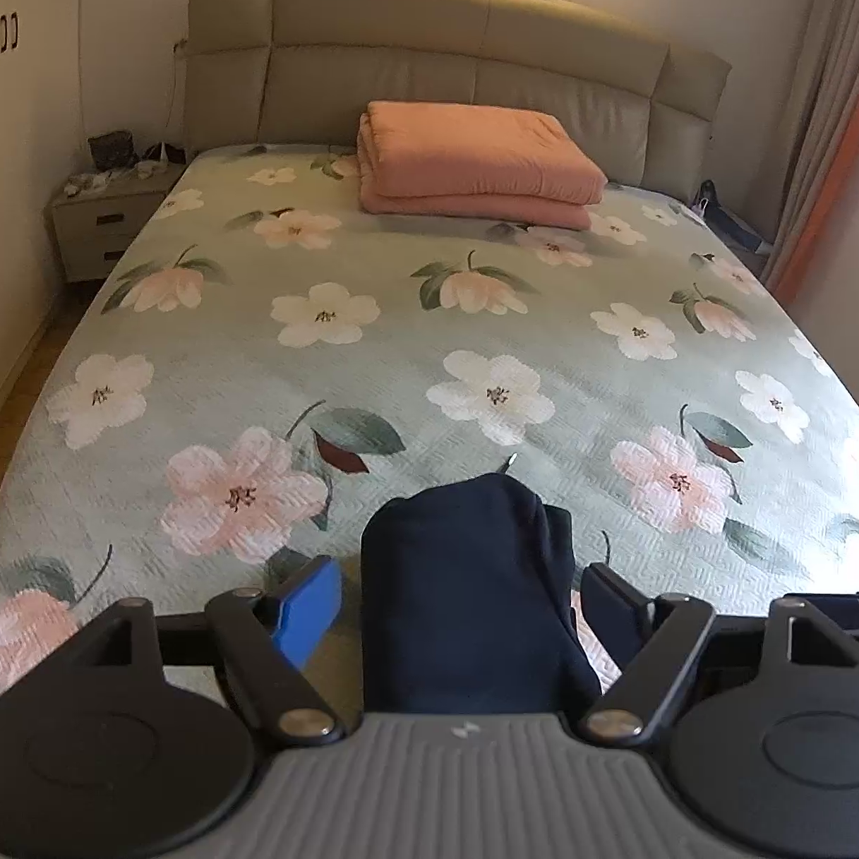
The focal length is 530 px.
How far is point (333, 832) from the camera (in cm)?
4.1
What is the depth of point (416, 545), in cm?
49.9
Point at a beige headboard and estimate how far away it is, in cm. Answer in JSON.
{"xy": [289, 51], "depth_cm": 121.4}
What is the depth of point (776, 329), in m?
1.197
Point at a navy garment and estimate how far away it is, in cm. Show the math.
Location: (465, 567)
Opposite edges: (362, 598), (569, 596)
Apparent size = √((569 - 362)² + (598 - 596)²) = 207 px
Physical size ≈ 20.2 cm
Distance = focal length × physical size / apparent size = 530 × 20.2 / 207 = 51.7 cm
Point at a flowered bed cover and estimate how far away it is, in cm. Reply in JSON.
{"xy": [289, 360], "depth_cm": 77.7}
